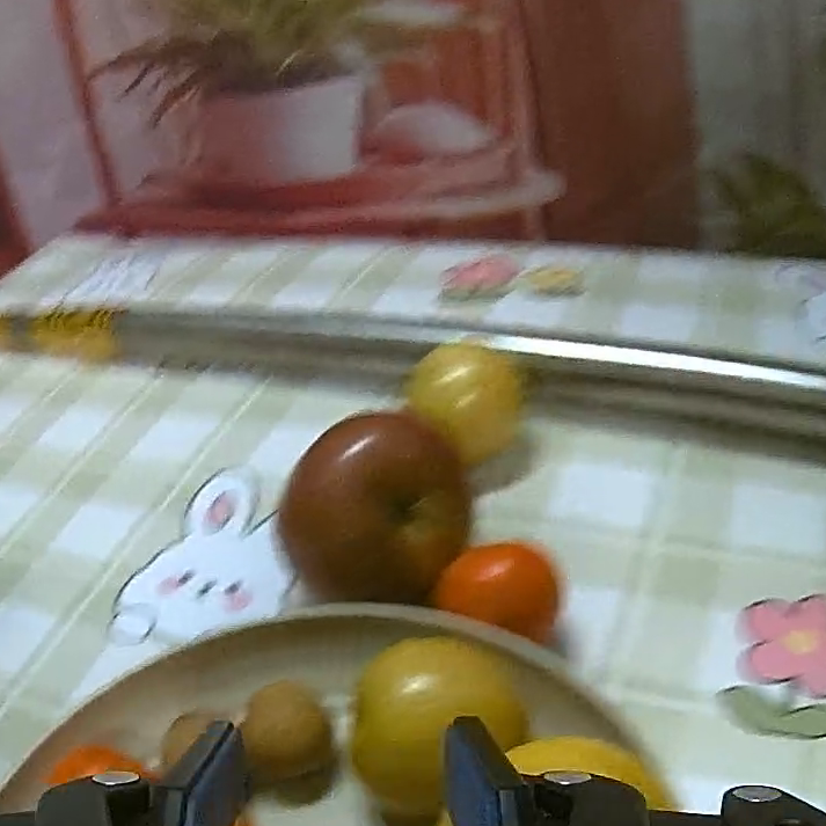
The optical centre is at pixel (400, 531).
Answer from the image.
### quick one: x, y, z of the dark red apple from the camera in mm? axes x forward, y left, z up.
(262, -9, 11)

